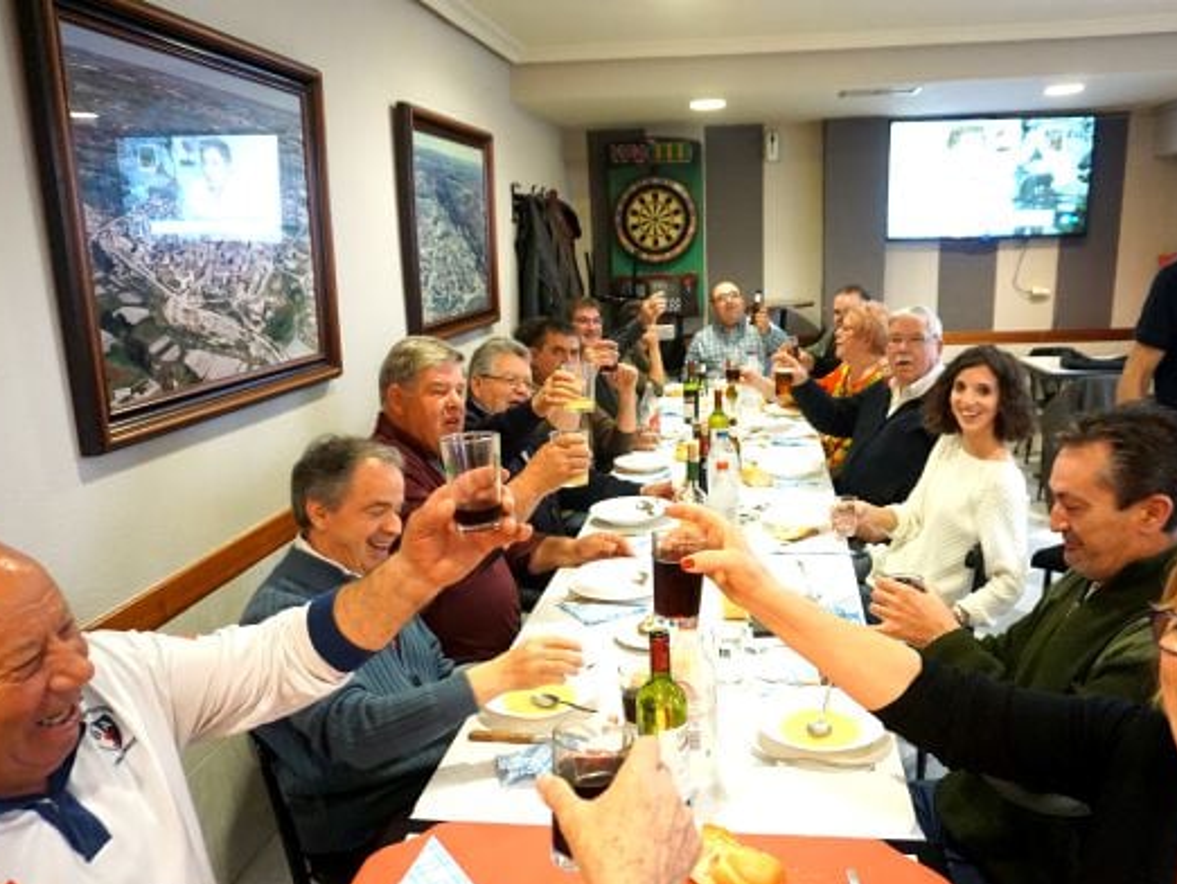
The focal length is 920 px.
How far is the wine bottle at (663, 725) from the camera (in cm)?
130.5
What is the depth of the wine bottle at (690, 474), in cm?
300.3
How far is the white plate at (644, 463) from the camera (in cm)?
384.8
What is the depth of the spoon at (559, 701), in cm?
167.7
